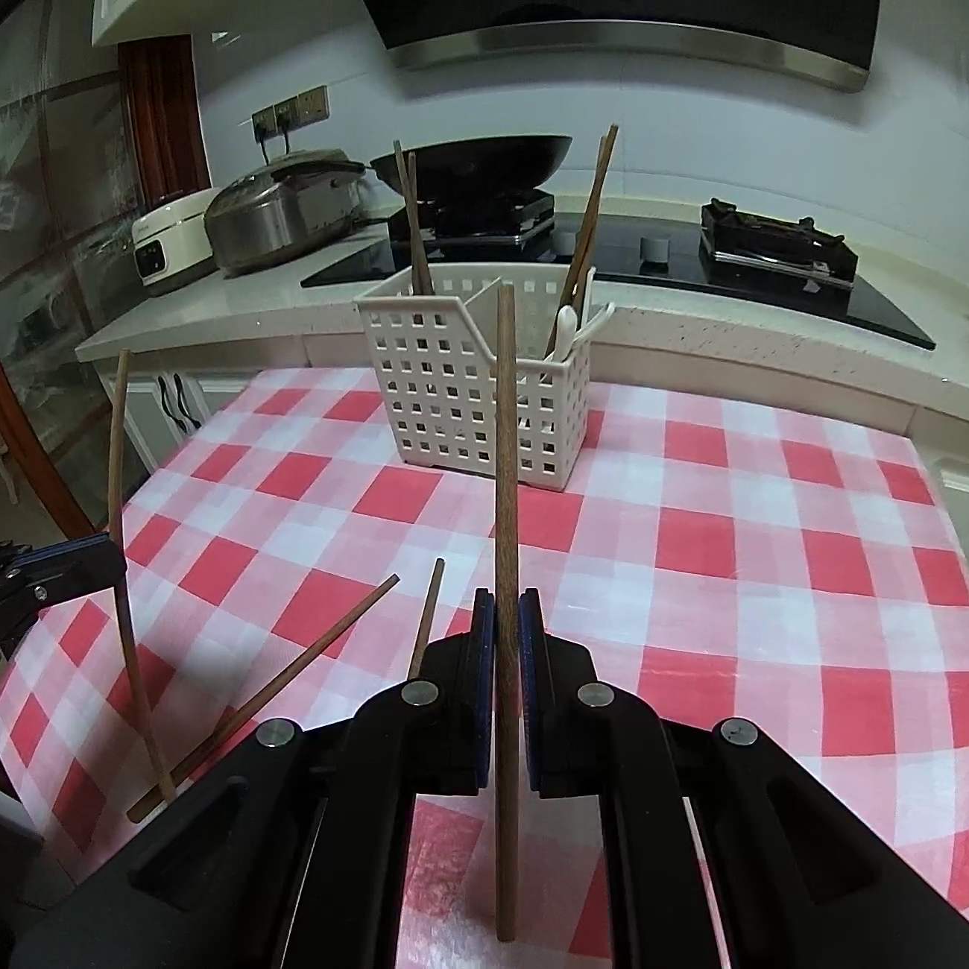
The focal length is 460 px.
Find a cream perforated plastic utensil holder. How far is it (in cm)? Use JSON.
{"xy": [431, 344], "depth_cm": 28.8}
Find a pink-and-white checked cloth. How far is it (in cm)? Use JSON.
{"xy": [767, 566], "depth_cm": 26.9}
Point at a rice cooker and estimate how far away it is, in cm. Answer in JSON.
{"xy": [171, 240], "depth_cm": 73.5}
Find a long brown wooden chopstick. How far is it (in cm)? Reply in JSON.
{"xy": [237, 721], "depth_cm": 21.4}
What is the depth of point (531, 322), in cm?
33.3
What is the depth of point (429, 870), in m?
0.158
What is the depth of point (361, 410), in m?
0.457
